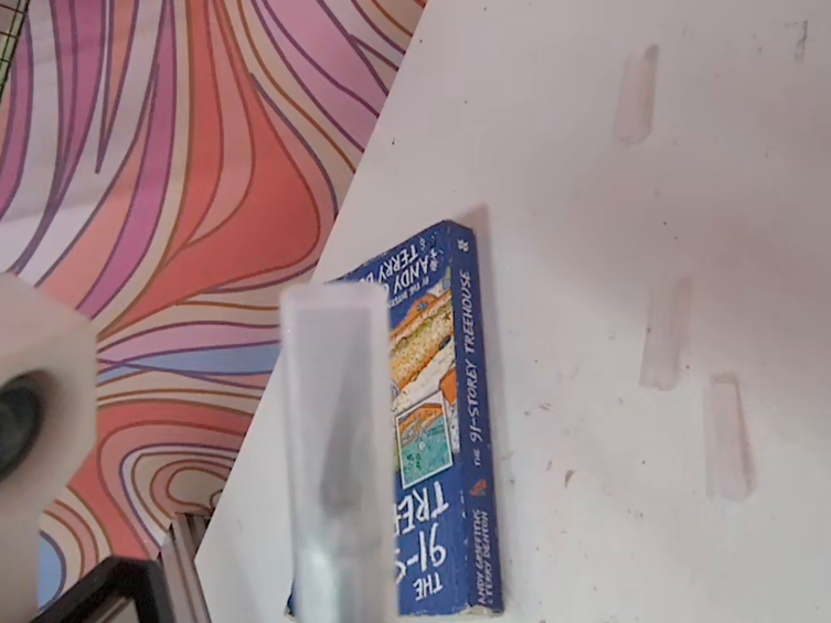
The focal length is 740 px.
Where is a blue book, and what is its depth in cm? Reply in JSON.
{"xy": [425, 271], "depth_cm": 43.5}
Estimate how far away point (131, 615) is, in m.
0.170
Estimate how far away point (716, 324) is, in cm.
30.3
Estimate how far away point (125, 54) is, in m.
0.563
